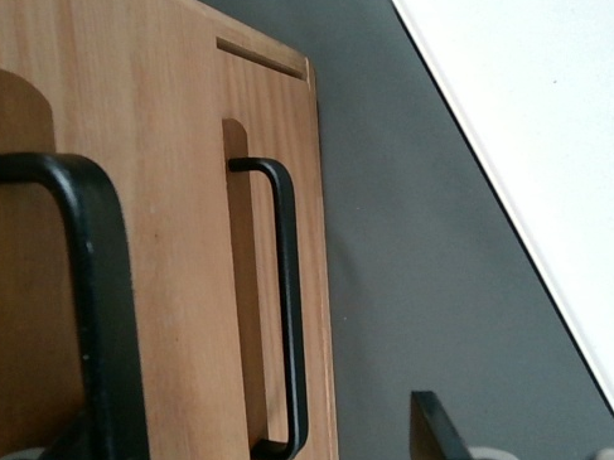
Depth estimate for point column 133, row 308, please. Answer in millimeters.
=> Roughly 128 mm.
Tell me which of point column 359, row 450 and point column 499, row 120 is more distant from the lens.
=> Point column 359, row 450.
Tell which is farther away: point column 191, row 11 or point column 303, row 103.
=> Point column 303, row 103 is further away.
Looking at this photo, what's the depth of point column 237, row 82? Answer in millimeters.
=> 270 mm, roughly.
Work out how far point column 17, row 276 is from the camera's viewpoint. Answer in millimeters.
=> I'd estimate 136 mm.
